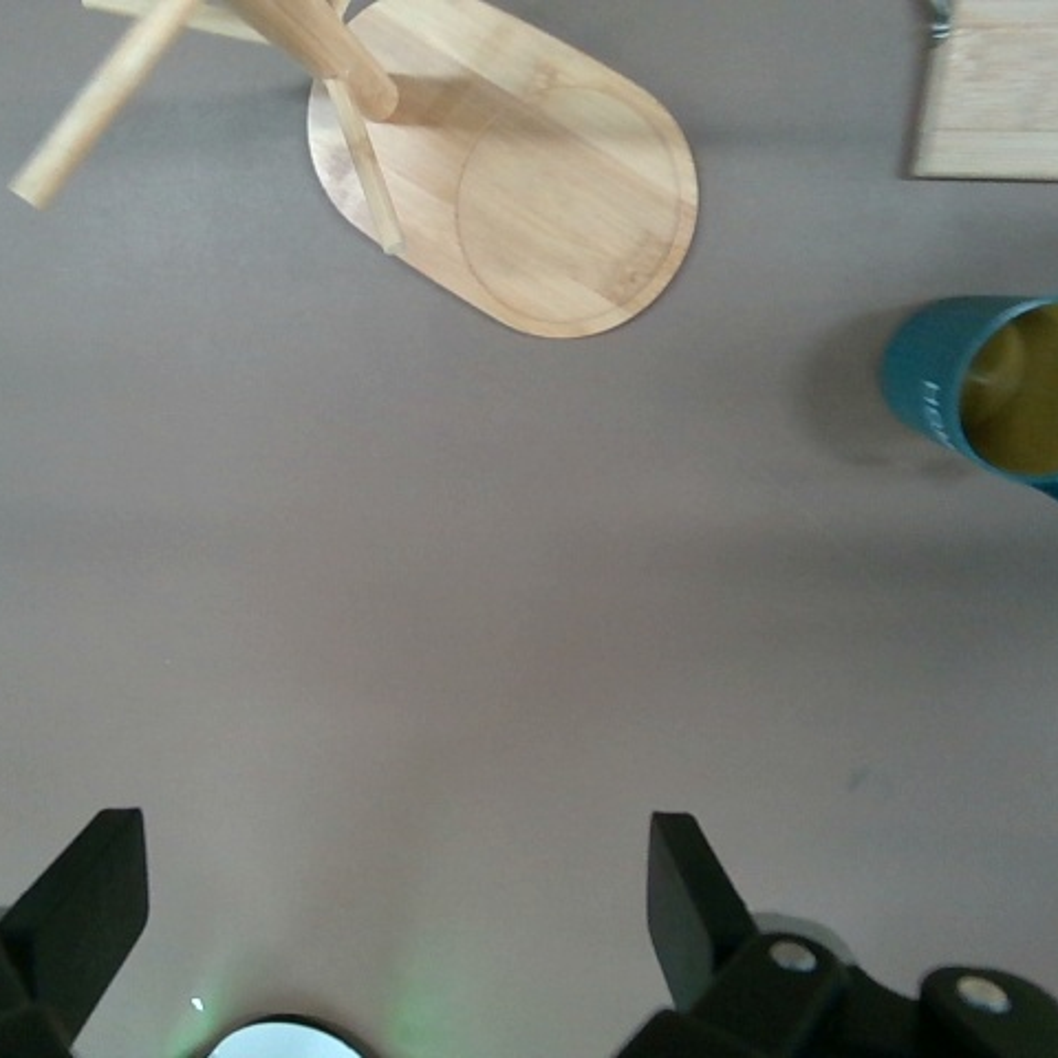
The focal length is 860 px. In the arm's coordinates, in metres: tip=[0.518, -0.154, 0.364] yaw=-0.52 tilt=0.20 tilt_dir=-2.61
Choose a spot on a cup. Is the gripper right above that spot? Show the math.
Cup: at (1023, 384)
Spot straight below the gripper: (494, 481)
Error right in the image ~ 0.280 m
Error up in the image ~ 0.058 m
Image right, in the arm's axes = (cos(yaw), sin(yaw)) = (cos(-0.52), sin(-0.52)) = (0.868, -0.497)
Image up, in the arm's axes = (-sin(yaw), cos(yaw)) = (0.497, 0.868)
Move = error right * image right + error up * image up = 0.280 * (0.868, -0.497) + 0.058 * (0.497, 0.868) = (0.272, -0.089) m
Goal = tip + move = (0.518, -0.154) + (0.272, -0.089) = (0.790, -0.243) m
Length of the move = sqrt(0.272**2 + (-0.089)**2) = 0.286 m
Lined up (within 0.02 m)? 0.286 >= 0.02, so no
